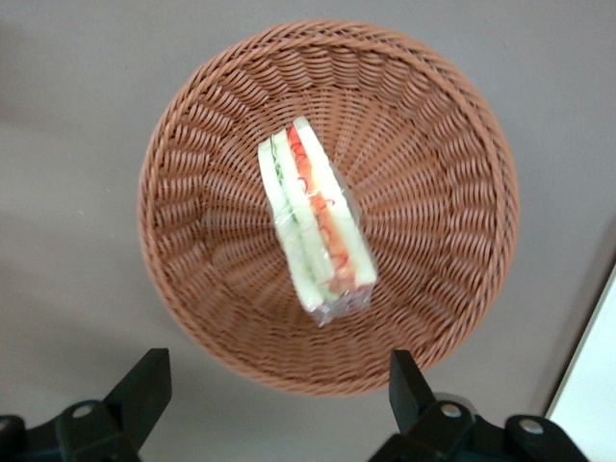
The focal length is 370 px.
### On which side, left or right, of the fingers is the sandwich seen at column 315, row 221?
Right

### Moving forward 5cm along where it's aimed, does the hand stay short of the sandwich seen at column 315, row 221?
Yes

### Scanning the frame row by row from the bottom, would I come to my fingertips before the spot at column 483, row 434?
No

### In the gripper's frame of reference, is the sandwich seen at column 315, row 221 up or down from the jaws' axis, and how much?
4.8cm up

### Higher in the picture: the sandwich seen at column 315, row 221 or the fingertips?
The sandwich seen at column 315, row 221

